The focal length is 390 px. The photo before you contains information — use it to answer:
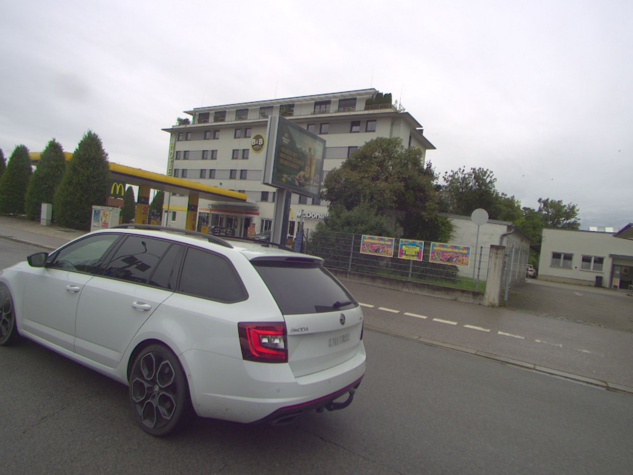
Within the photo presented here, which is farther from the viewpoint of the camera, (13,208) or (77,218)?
(13,208)

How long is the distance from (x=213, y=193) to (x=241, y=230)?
31.6ft

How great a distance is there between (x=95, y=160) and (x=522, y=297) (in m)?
25.6

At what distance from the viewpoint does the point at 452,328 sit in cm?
843

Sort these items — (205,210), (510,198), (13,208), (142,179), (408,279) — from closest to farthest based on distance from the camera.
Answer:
(408,279) < (13,208) < (142,179) < (510,198) < (205,210)

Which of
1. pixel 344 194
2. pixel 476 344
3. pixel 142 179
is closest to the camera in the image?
pixel 476 344

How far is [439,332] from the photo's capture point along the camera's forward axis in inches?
319

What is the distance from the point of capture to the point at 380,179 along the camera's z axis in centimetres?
1844

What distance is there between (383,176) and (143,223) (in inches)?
1350

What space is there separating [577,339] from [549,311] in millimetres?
3140

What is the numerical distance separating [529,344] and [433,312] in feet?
8.23

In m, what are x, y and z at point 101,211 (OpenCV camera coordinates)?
(-11.85, -1.34, 21.67)

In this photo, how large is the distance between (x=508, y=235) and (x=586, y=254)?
28654mm

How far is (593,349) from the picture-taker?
25.7 feet

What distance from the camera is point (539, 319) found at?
33.2 ft

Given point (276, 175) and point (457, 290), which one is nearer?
point (457, 290)

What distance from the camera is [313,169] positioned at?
1874 centimetres

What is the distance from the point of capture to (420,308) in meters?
10.4

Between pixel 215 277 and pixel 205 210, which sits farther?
pixel 205 210

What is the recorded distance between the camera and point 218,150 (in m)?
56.3

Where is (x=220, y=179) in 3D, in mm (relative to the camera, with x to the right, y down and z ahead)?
(-13667, -7955, 55703)

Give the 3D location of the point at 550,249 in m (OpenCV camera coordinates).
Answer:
(24.18, 1.16, 40.21)

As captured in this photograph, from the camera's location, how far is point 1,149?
3419cm
